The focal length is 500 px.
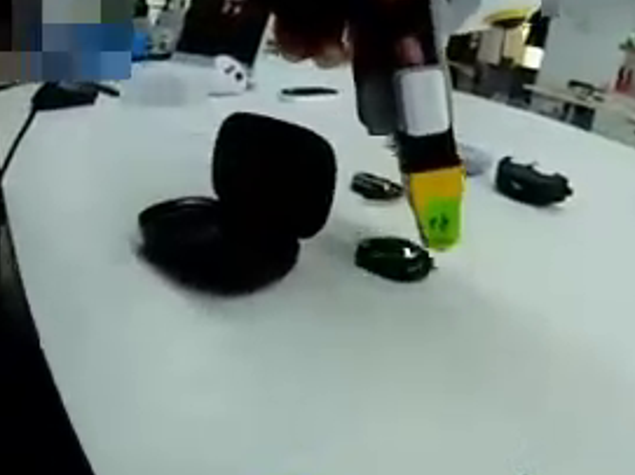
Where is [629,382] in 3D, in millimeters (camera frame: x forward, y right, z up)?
(182, 137, -66)

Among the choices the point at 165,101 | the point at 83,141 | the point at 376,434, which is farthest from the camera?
the point at 165,101

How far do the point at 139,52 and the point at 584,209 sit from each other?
1133 mm

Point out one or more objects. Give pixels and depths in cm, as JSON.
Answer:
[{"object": "black ear-hook earbud", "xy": [397, 258], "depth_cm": 25.9}, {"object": "open black clamshell earbud case", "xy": [230, 218], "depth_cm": 25.9}]

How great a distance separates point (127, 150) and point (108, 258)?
21.1cm

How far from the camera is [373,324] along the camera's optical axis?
8.49 inches

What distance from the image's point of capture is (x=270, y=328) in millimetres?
204

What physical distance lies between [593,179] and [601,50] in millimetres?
5141

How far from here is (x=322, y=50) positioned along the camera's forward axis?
0.233m

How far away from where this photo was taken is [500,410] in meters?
0.166

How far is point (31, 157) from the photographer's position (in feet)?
1.273

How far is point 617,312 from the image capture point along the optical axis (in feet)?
0.799

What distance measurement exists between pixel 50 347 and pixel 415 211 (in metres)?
0.175

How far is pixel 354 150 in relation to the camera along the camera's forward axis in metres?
0.498

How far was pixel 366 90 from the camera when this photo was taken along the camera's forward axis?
23.2cm

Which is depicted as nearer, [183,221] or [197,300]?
[197,300]

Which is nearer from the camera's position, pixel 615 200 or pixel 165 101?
pixel 615 200

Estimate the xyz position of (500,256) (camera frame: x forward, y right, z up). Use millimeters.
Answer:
(298, 115, -12)
